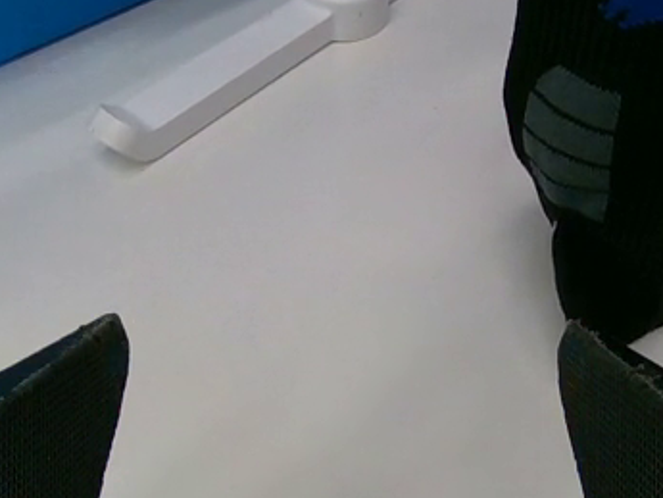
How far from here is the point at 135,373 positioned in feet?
1.012

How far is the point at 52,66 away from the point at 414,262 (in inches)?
10.38

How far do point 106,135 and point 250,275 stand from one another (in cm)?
11.0

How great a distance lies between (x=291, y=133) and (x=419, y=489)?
20.8 cm

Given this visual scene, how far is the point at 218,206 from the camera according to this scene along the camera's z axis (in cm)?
37.0

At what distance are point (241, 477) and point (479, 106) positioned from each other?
0.791 feet

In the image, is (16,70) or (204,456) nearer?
(204,456)

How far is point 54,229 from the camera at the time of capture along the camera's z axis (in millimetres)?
366

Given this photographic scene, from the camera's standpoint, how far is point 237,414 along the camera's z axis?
11.56 inches

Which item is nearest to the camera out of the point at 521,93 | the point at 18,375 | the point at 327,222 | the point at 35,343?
the point at 18,375

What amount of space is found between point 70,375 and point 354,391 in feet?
0.620

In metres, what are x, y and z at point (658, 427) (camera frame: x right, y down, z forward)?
(0.044, 0.024, 0.100)

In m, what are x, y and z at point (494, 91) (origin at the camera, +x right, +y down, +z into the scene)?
(0.092, -0.089, 0.422)

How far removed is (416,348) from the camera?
1.018 ft

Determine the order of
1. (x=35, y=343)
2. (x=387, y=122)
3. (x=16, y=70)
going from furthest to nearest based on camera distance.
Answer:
(x=16, y=70) > (x=387, y=122) > (x=35, y=343)

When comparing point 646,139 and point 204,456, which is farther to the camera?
point 204,456

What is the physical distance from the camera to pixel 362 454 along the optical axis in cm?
28.0

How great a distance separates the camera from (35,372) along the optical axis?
11.4 centimetres

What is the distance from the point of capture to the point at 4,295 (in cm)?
34.0

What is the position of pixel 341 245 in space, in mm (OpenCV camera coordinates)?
(5, -2, 350)

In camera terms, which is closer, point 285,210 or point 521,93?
point 521,93

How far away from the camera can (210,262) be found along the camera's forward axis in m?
0.347
